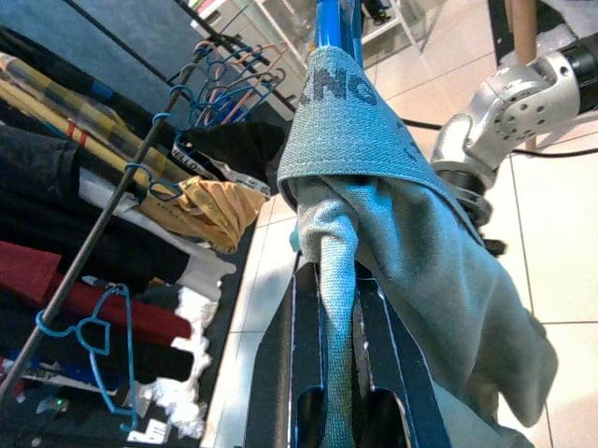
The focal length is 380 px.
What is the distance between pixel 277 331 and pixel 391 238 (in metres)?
0.05

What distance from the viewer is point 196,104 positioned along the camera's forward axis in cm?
98.1

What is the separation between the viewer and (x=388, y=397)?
0.212 feet

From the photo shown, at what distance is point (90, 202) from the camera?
82.6 cm

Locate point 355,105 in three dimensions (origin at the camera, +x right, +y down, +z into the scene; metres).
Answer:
(0.015, -0.032, 0.104)

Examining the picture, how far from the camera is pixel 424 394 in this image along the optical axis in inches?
2.58

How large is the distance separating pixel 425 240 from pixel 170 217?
86.9 cm

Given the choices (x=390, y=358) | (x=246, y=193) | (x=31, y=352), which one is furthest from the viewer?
(x=246, y=193)

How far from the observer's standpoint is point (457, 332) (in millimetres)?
124

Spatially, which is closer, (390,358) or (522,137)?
(390,358)

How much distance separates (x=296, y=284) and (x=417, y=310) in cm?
4.7

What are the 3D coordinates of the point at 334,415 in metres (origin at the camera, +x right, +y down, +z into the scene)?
(0.007, 0.038, 0.074)

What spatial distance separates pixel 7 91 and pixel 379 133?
3.016 ft

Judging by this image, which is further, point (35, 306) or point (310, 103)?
point (35, 306)

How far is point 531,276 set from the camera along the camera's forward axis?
98.3 cm

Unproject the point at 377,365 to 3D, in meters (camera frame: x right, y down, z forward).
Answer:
(0.014, 0.026, 0.069)

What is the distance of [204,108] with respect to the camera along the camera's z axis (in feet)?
3.33

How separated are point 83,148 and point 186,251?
1.088ft

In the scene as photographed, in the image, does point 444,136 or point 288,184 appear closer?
point 288,184

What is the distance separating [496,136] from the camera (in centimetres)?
33.7

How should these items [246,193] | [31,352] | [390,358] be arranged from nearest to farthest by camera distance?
[390,358] → [31,352] → [246,193]

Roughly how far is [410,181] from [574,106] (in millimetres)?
293

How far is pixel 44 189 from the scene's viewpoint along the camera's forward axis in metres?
0.74
